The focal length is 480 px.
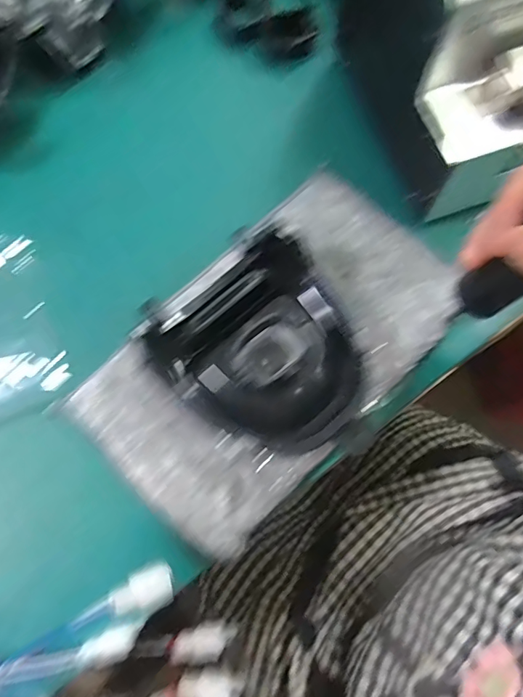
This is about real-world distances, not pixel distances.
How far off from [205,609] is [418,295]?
1.264 feet

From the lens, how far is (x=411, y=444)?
1.762 ft

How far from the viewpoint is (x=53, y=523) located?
33.8 centimetres

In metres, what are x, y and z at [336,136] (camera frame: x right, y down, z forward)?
(0.065, -0.184, 0.415)

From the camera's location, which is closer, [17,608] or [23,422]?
[17,608]

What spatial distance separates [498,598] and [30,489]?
1.021ft

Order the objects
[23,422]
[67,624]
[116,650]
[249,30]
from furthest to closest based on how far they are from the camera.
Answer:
[249,30] → [23,422] → [67,624] → [116,650]

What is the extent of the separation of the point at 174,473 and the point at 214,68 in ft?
1.18

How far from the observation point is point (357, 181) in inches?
15.80

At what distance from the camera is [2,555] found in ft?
1.06

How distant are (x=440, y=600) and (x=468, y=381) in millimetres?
922

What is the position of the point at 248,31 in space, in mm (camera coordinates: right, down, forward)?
(-11, -281, 423)

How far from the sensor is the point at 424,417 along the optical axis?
567 mm

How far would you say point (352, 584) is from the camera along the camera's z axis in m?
0.43

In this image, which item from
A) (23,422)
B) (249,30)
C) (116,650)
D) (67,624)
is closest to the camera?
(116,650)

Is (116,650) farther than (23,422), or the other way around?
(23,422)

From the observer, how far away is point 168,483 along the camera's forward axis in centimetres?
31.2

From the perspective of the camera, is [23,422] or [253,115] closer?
[23,422]

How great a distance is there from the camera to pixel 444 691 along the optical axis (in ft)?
0.84

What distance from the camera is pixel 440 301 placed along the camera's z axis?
1.136 feet

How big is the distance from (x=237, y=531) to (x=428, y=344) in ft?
0.60

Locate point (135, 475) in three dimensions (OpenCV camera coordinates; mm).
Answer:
(-84, 85, 318)

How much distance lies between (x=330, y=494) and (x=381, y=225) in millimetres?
324
